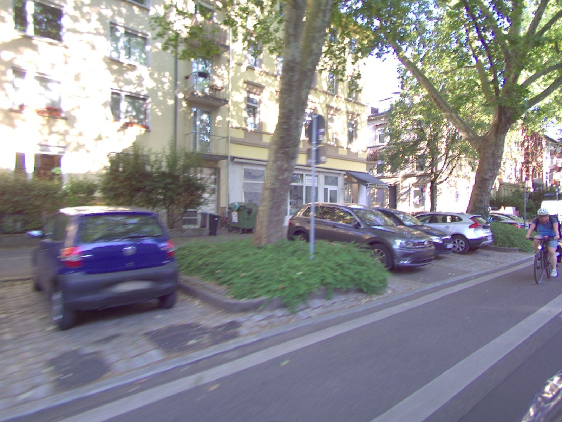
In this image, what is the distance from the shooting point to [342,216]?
9.95 meters

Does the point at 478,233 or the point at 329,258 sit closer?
the point at 329,258

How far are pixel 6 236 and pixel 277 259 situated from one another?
28.6ft

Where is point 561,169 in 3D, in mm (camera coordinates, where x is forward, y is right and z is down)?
(73363, 58632, -8372)

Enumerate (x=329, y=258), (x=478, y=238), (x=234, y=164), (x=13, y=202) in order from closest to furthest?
(x=329, y=258) < (x=13, y=202) < (x=478, y=238) < (x=234, y=164)

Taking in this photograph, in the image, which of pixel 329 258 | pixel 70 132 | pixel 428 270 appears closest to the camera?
pixel 329 258

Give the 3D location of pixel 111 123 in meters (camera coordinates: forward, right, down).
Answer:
(15.32, -7.50, -3.72)

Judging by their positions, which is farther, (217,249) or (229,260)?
(217,249)

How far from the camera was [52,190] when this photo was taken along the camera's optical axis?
1089 centimetres

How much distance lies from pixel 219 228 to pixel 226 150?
4287mm

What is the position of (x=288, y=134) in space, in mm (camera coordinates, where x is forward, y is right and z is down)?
(6956, 143, -1462)

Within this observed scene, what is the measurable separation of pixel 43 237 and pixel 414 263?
775 centimetres

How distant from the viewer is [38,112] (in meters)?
13.5

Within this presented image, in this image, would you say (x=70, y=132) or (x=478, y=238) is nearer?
(x=478, y=238)

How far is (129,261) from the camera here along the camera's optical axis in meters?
4.71

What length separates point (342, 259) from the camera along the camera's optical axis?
21.4ft

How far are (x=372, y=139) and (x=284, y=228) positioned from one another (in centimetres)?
3866

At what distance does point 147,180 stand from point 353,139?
1867cm

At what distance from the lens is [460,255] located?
12.0 meters

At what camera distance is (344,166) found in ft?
85.8

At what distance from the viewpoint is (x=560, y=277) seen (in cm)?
795

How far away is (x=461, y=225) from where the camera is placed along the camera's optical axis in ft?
41.4

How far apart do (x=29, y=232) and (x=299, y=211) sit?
7.05m
